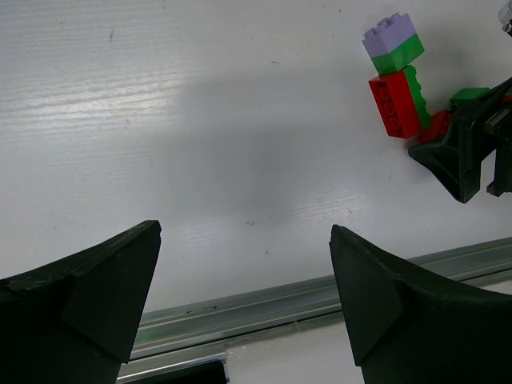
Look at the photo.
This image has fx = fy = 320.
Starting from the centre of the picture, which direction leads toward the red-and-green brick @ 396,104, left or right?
right
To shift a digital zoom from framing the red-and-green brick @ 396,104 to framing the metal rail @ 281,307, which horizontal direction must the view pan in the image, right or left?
left
